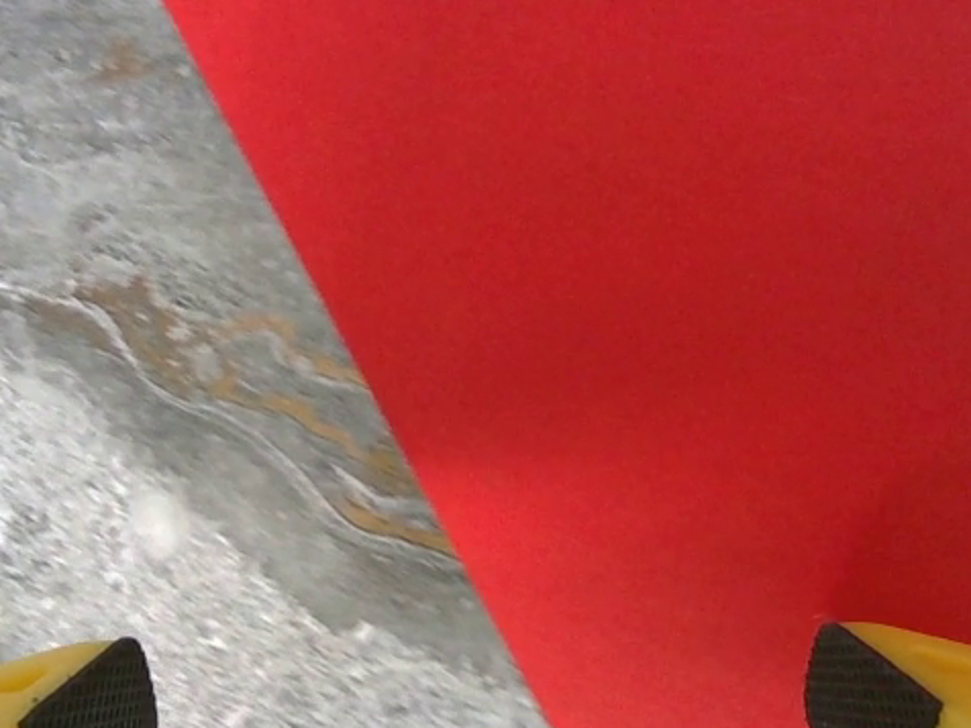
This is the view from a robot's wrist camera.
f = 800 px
Operator: Must the jaws be moved left so they line up with the red sheet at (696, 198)?
A) Yes B) No
Robot: B
Operator: how far do the fingers have to go forward to get to the red sheet
A) 3.1 centimetres B) 2.1 centimetres
Robot: A
Operator: Figure out if the end effector must move up or down in its own image frame to point at the red sheet.
A) down B) up
Robot: B
